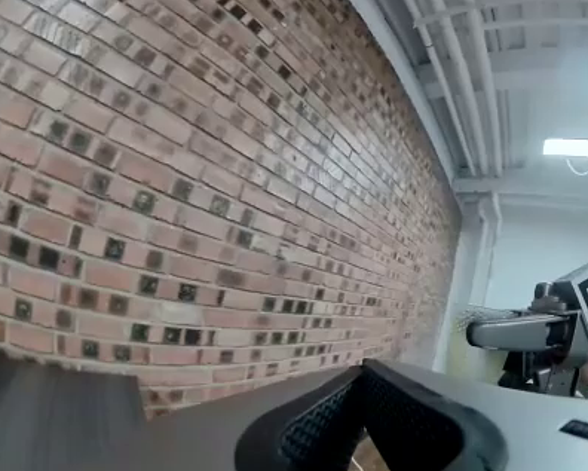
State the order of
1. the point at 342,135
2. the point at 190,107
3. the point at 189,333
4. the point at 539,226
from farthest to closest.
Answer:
the point at 539,226 > the point at 342,135 > the point at 189,333 > the point at 190,107

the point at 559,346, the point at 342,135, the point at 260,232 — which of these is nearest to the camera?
the point at 559,346

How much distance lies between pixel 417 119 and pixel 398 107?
31.7 cm

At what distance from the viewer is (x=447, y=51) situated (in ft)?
3.02

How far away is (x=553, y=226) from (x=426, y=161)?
1981mm

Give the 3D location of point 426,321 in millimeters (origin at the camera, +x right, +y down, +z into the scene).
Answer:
(1274, 872, 1848)

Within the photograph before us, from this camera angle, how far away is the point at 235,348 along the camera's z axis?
0.68m

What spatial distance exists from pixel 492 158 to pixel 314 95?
193.5 cm

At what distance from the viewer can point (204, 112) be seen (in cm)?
57.3

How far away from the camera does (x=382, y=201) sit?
3.688 feet

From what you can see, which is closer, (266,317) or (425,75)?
(266,317)

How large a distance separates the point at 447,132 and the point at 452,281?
1881 millimetres

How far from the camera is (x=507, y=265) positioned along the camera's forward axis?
1786mm

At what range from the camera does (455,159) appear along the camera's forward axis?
2053 mm

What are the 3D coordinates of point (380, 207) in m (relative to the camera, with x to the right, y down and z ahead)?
(0.453, -0.156, 1.124)

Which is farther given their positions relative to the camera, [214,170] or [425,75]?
[425,75]

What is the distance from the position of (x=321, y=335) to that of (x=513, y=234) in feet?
8.69

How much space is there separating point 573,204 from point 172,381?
3120mm

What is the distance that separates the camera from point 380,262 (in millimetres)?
1171

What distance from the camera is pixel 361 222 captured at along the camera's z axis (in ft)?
3.36

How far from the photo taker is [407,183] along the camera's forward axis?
4.279 ft

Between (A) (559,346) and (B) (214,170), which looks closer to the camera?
(A) (559,346)

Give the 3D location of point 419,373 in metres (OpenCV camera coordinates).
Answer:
(0.051, 0.062, 0.077)
